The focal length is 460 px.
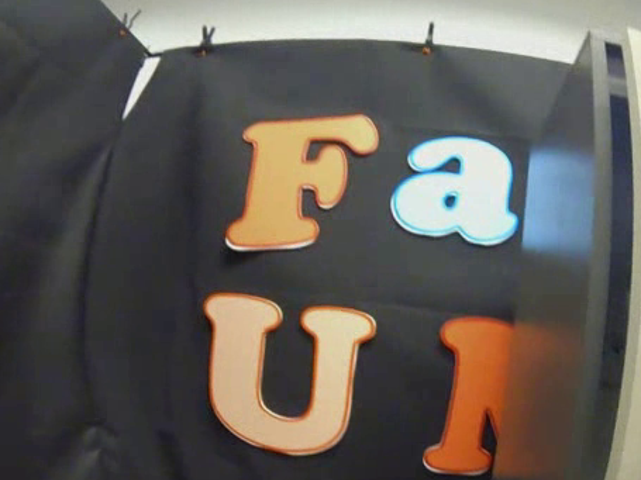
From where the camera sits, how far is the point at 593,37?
1.141 feet

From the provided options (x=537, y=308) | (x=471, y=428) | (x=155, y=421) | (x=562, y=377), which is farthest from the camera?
(x=155, y=421)

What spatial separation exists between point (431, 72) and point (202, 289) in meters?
0.68

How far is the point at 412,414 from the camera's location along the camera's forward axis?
2.188ft

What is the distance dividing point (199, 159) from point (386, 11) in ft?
2.62

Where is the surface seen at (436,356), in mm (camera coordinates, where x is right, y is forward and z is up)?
(183, 686, -214)

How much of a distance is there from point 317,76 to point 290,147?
0.21m

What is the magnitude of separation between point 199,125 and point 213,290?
406 millimetres

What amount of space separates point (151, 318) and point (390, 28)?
1001 millimetres

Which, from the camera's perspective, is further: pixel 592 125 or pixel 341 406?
pixel 341 406

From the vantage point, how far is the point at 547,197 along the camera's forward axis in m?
0.47

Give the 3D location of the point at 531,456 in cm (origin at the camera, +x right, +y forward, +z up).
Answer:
(19.4, 34.9, -23.7)

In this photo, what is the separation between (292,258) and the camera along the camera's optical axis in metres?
0.81

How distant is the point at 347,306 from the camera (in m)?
0.75

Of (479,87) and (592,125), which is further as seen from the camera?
(479,87)

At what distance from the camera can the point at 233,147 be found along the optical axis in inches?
35.62

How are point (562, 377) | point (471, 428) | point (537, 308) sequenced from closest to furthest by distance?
point (562, 377), point (537, 308), point (471, 428)

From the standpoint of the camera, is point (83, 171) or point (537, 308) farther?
point (83, 171)

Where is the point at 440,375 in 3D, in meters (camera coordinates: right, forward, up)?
(0.188, 0.675, -0.247)

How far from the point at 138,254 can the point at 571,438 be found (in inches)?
32.50

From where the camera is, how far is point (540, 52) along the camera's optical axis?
3.372 ft

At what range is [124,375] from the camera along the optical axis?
0.79 m

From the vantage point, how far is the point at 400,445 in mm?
657
